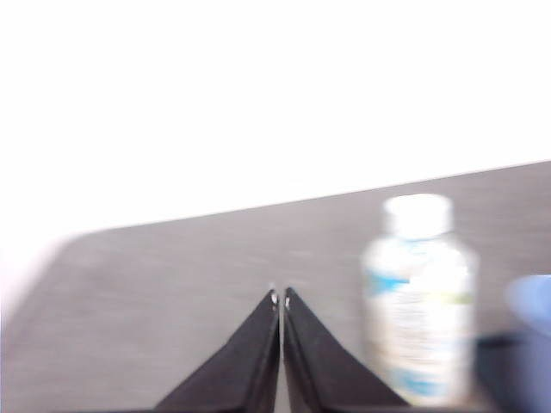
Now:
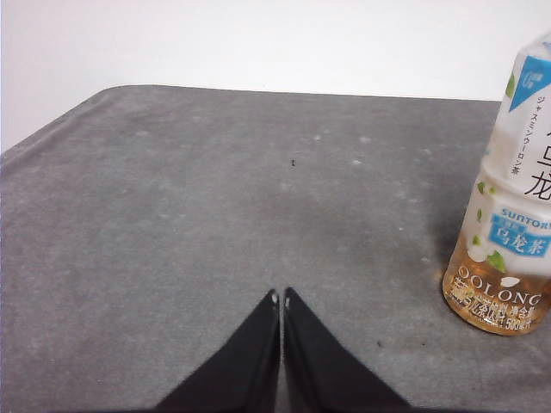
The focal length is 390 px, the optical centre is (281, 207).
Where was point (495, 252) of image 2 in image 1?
hidden
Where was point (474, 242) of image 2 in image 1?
hidden
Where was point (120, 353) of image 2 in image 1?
out of view
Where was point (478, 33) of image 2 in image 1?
[360, 137]
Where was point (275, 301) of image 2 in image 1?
on the gripper
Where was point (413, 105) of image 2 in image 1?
[323, 201]
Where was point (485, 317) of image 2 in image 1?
out of view
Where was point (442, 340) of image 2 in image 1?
out of view
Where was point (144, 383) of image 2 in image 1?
out of view
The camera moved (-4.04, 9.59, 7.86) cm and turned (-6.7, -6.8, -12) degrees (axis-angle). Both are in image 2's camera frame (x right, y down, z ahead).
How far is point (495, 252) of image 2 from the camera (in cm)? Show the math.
Match in image 1: hidden, so can't triangulate
Estimated depth ~ 23.5 cm
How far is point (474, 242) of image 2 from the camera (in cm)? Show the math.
Match in image 1: hidden, so can't triangulate
Estimated depth ~ 24.7 cm
